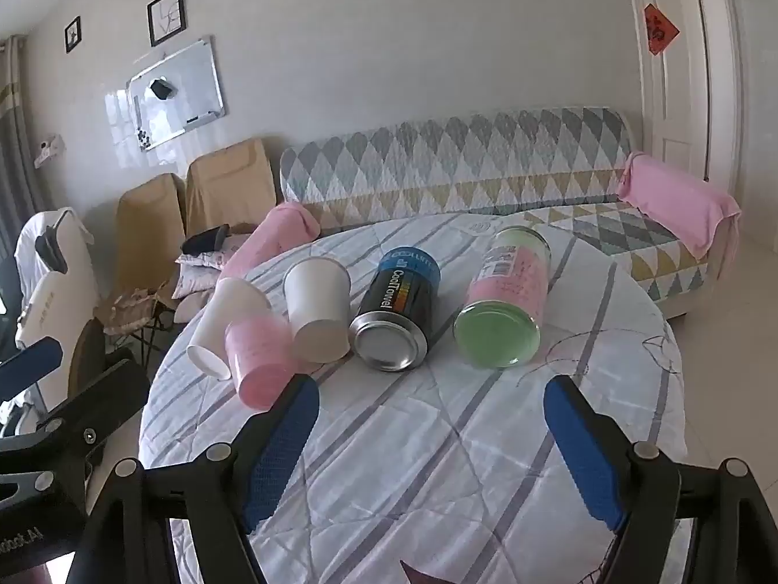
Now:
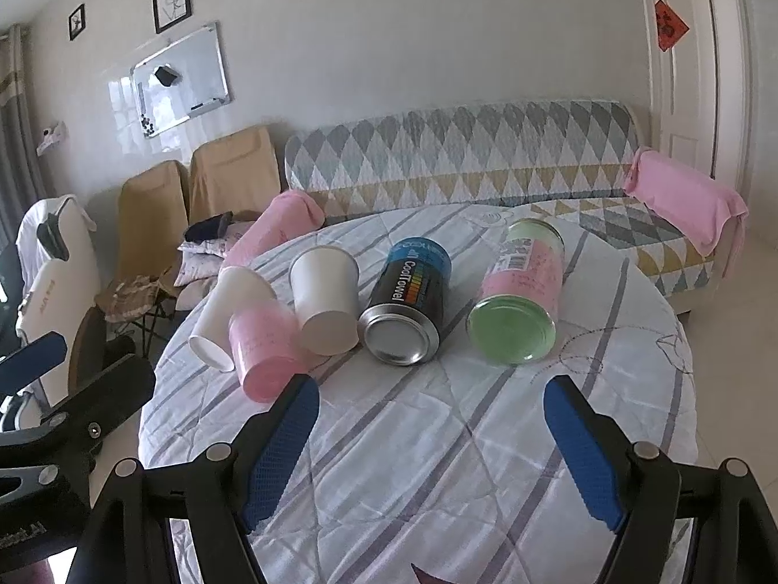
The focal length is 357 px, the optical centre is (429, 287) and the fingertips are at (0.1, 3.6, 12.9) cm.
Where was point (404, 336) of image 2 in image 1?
[393, 342]
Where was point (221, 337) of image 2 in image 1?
[217, 346]
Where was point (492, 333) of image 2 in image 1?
[478, 339]
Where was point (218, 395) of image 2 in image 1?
[216, 402]
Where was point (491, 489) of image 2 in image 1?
[477, 488]
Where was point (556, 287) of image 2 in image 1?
[541, 292]
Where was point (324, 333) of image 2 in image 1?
[317, 341]
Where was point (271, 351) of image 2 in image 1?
[266, 359]
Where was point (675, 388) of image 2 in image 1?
[661, 388]
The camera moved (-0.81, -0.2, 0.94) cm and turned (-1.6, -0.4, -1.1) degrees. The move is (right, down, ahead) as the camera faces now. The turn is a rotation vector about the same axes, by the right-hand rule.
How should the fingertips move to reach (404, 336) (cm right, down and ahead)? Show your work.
In image 1: (393, 342)
Lens distortion: small
With the camera's turn undone = (393, 342) rotated by (1.6, 0.4, 1.1) degrees = (395, 331)
Parallax in x = 395 - 404 = -9 px, too small to triangulate
Depth by eye ≈ 26.0 cm
Right of the camera = (x - centre x) · depth / focal length = (404 - 429) · 26.0 / 357 = -1.8 cm
Down from the camera = (y - centre y) · depth / focal length = (336 - 287) · 26.0 / 357 = 3.6 cm
From the fingertips = (right, down, depth) - fingertips = (-1.8, 3.6, 26.0) - (0.1, 3.6, 12.9) = (-1.9, 0.0, 13.1) cm
If I closed now, would that point be between the fingertips? no
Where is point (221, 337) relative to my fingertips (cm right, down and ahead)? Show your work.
In image 1: (217, 346)
Lens distortion: too large to triangulate
Depth by eye ≈ 27.1 cm
Right of the camera ≈ -18.2 cm
Down from the camera ≈ 4.4 cm
From the fingertips = (right, down, depth) - fingertips = (-18.2, 4.4, 27.1) - (0.1, 3.6, 12.9) = (-18.3, 0.8, 14.2) cm
If I closed now, would that point be between the fingertips? no
